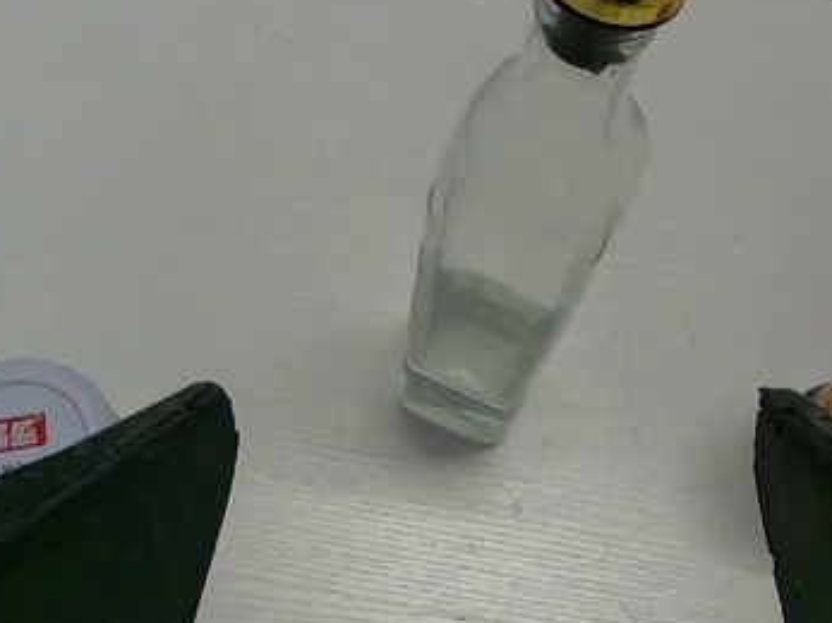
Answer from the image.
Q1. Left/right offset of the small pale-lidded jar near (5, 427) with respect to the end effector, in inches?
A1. Around 6.2 inches to the left.

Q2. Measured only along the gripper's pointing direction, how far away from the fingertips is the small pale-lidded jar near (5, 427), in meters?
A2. Roughly 0.072 meters ahead of the tips.

